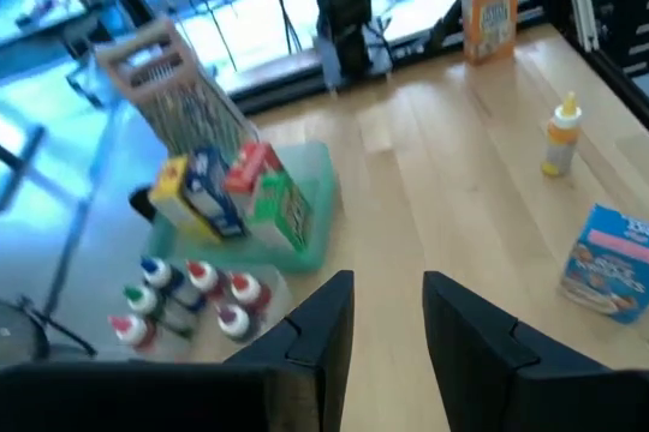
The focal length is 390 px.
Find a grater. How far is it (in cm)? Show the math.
Pixel: (196, 120)
Edges: (146, 120), (206, 74)
Span in the image = √((206 - 146)² + (120 - 74)²) = 76 px
Real span ≈ 11.1 cm
Depth = focal length · real span / span in the image = 390 · 11.1 / 76 = 57.0 cm
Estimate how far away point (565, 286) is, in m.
0.40
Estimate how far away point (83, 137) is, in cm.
257.8
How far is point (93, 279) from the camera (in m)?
1.81
